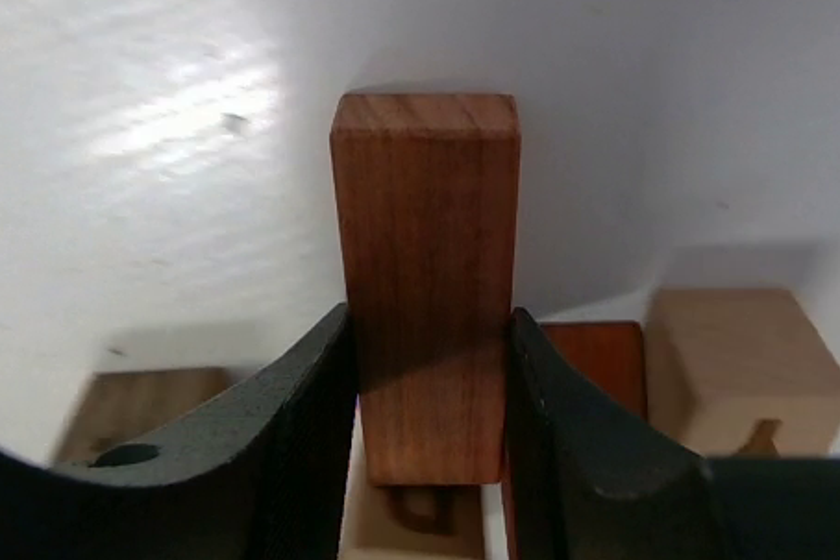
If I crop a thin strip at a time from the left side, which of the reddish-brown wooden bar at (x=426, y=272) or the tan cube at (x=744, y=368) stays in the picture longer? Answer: the tan cube
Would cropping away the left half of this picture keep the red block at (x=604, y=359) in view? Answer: yes
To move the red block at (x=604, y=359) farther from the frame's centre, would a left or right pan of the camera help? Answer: left
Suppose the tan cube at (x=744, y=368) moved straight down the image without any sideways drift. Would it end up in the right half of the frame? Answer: yes
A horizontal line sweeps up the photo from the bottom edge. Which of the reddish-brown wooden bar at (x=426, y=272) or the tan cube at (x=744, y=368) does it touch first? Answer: the tan cube
